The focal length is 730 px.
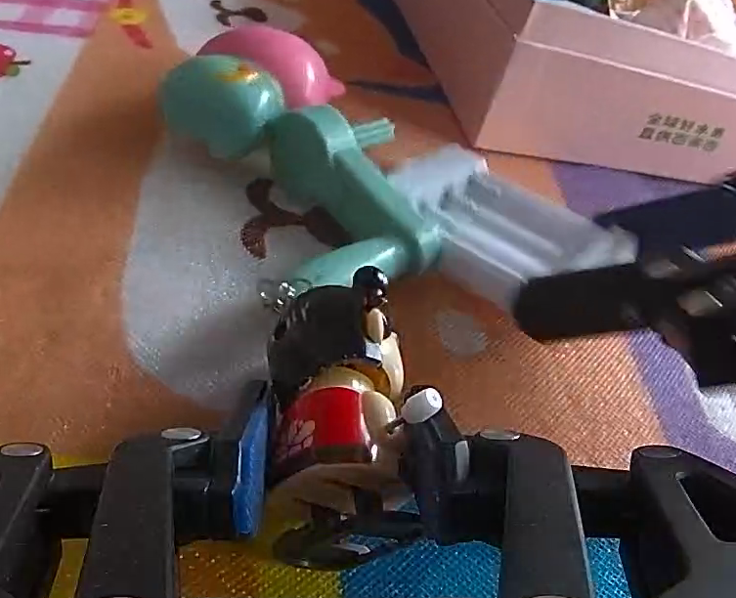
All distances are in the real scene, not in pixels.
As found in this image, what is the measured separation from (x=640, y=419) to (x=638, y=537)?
0.131 meters

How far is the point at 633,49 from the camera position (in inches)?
10.66

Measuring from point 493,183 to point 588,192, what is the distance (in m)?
0.079

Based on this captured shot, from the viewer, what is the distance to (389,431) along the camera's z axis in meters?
0.127

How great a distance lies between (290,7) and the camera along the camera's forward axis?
1.144 feet

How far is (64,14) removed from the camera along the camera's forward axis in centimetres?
29.2

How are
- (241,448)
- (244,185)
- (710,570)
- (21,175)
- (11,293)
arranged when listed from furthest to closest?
(244,185)
(21,175)
(11,293)
(241,448)
(710,570)

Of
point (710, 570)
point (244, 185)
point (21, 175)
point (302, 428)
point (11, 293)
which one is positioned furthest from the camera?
point (244, 185)

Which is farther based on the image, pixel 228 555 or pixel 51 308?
pixel 51 308

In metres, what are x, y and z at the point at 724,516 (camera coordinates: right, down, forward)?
(0.044, 0.028, 0.080)

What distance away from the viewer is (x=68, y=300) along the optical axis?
7.20 inches

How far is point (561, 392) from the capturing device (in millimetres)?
208

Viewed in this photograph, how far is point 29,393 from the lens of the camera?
160mm

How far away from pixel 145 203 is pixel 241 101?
0.144 ft

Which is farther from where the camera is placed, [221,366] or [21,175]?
[21,175]

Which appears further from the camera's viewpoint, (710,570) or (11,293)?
(11,293)

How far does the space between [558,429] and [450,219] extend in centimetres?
7.0

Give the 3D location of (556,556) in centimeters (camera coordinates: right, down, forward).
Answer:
(2.0, 2.8, 7.4)

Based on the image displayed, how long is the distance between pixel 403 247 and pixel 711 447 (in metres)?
0.115

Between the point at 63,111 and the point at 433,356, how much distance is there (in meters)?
0.156

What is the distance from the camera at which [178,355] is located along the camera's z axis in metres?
0.181

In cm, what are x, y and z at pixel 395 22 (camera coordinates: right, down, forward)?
(1.5, -14.6, 37.0)

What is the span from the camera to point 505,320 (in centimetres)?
22.5
